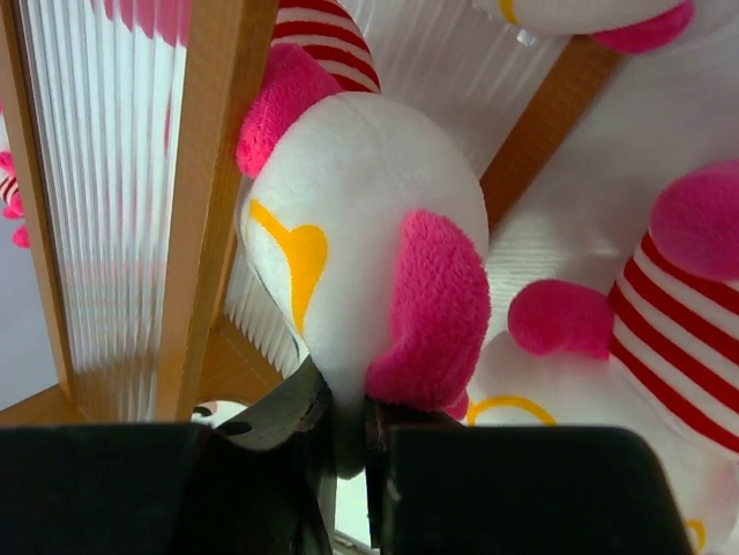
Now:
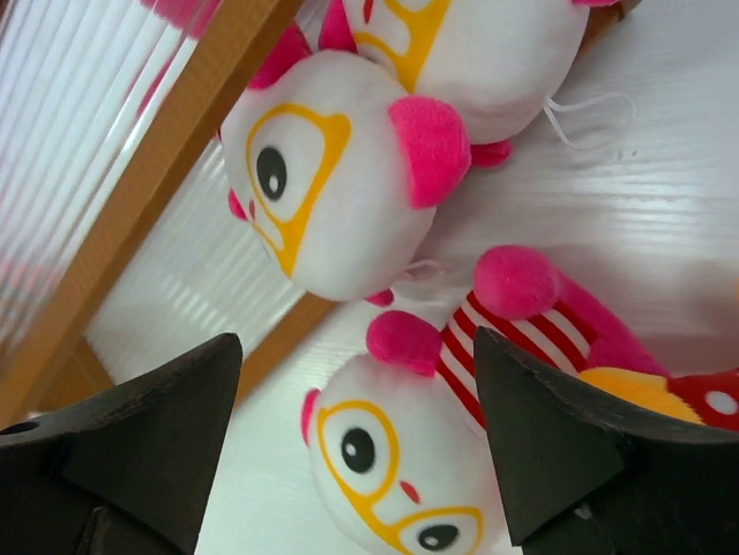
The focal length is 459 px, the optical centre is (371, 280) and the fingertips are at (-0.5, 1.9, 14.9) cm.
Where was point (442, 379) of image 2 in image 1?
[621, 364]
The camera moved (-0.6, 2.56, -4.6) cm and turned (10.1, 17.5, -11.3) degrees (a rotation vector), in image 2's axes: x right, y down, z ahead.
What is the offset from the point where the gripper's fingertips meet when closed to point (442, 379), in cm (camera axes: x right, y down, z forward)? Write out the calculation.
Match in image 1: (621, 364)
Lens distortion: small
With the camera's turn undone = (621, 364) rotated by (-10.1, -17.5, 11.3) degrees = (443, 470)
Shift in y = 470 - 379 = 91 px
Pixels from centre = 470 - 280 = 190 px
Depth = (focal length * move down - pixels from centre * move ahead) / shift = (459 * 2.56 - 190 * (-4.6)) / 91 = (1175.04 - (-874)) / 91 = 2049.04 / 91 = 22.5 cm
Right of the camera = (x - centre x) * depth / focal length = (442 - 371) * 22.5 / 459 = 3.5 cm
Down from the camera = (y - centre y) * depth / focal length = (379 - 280) * 22.5 / 459 = 4.9 cm
From the fingertips = (right, down, depth) - fingertips = (3.5, 4.9, 22.5) - (-0.5, 1.9, 14.9) = (4.0, 3.0, 7.6) cm
Between the fingers? no
